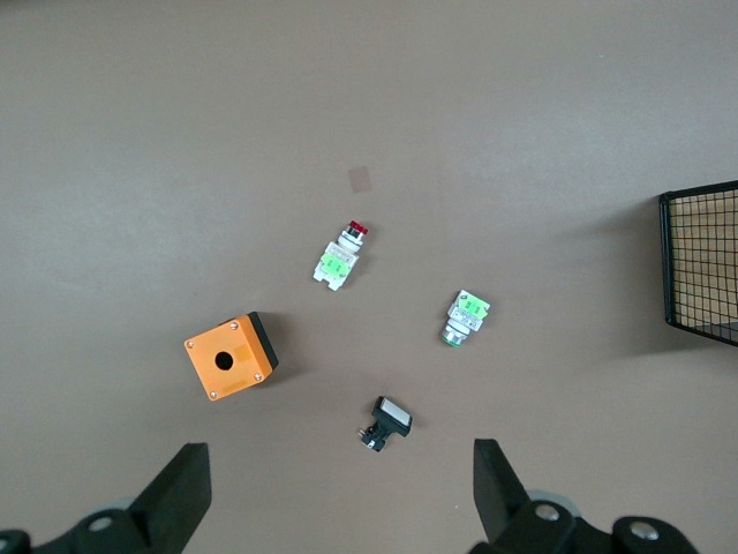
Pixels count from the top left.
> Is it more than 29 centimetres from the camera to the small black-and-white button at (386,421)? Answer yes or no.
Yes
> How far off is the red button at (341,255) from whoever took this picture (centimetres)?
52.6 centimetres
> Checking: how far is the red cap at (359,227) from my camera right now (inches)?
20.8 inches
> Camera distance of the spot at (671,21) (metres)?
0.498 metres
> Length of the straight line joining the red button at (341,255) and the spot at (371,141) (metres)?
0.141 metres
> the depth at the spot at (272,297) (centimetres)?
55.9 centimetres
